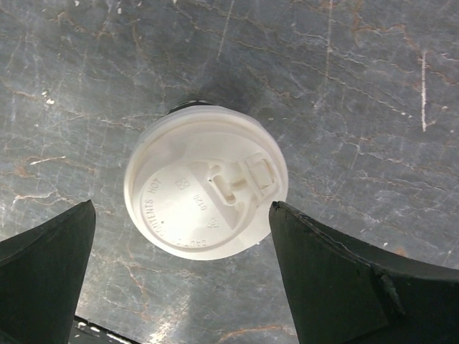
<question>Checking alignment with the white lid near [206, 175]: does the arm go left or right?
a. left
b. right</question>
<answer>b. right</answer>
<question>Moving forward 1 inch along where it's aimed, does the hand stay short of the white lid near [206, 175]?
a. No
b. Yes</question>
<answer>a. No</answer>
